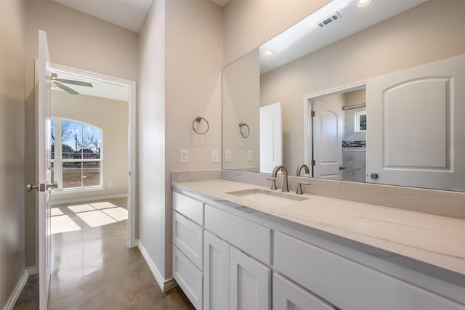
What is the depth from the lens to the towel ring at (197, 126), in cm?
188.7
